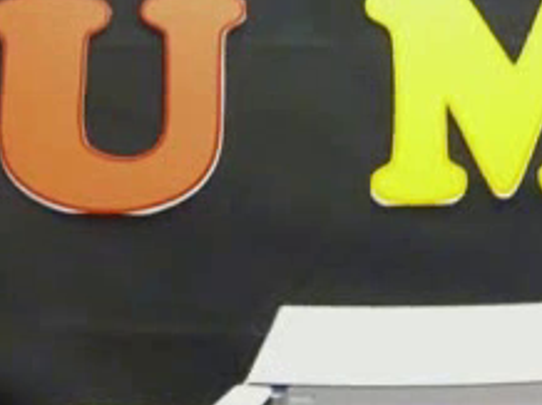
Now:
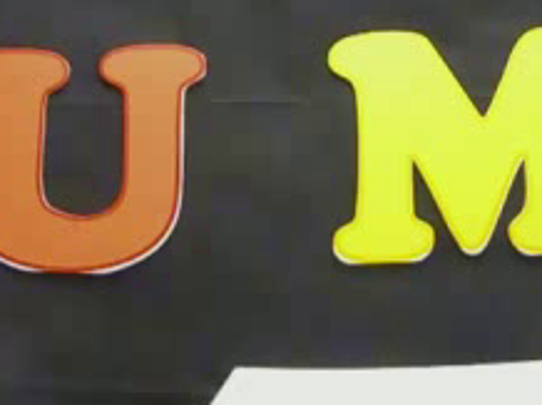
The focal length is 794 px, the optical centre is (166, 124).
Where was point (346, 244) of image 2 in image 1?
[383, 186]
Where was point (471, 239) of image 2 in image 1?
[502, 183]
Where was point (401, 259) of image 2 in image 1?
[435, 201]
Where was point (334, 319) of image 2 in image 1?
[372, 259]
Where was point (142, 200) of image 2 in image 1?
[184, 141]
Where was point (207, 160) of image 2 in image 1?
[247, 102]
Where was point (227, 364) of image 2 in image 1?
[271, 303]
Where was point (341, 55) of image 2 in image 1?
[377, 3]
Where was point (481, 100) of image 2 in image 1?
[512, 49]
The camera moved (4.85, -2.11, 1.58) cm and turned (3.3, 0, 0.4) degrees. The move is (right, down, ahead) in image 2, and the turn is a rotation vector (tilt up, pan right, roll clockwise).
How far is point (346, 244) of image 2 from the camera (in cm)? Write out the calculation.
Match in image 1: (383, 186)
Lens distortion: too large to triangulate
Estimated depth ≈ 88.5 cm
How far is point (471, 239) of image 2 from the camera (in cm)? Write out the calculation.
Match in image 1: (502, 183)
Lens distortion: too large to triangulate
Estimated depth ≈ 85.2 cm
